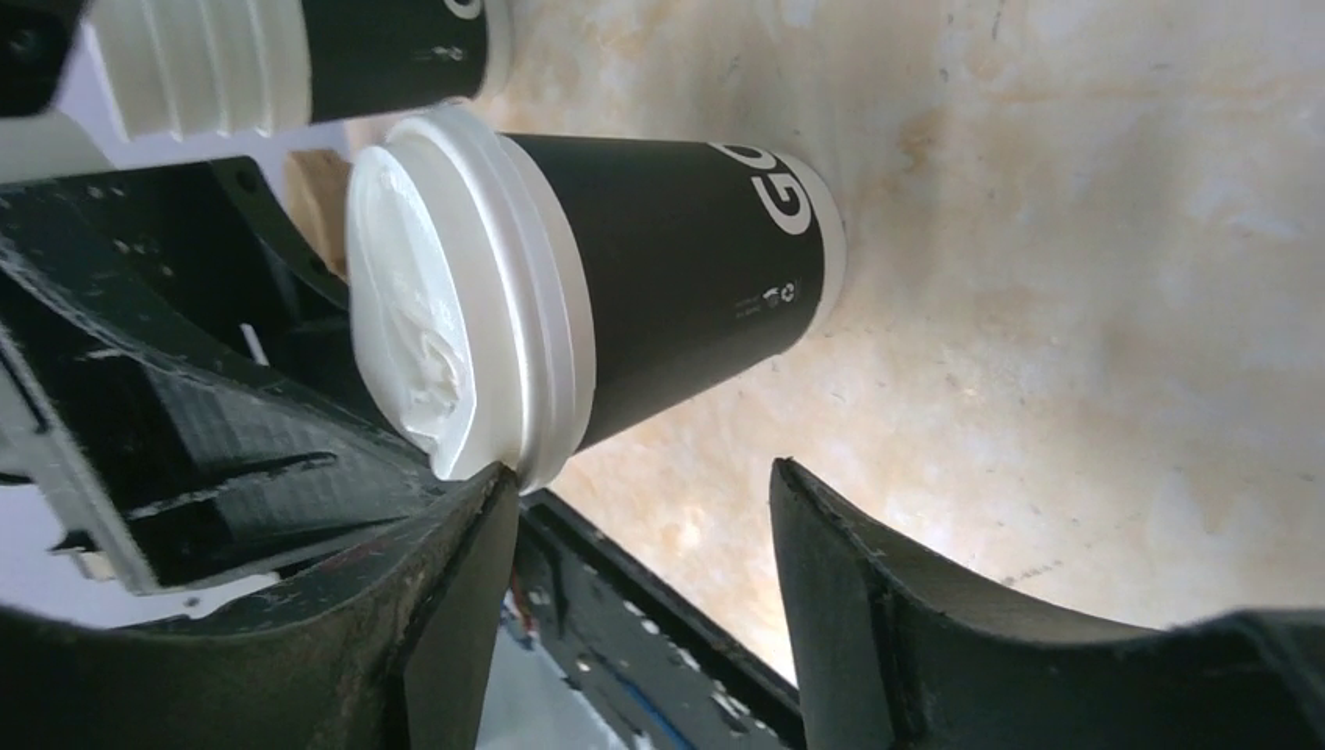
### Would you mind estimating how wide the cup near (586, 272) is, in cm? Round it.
7

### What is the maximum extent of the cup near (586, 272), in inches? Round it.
5

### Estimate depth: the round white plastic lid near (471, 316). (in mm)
121

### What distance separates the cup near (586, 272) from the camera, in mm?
132

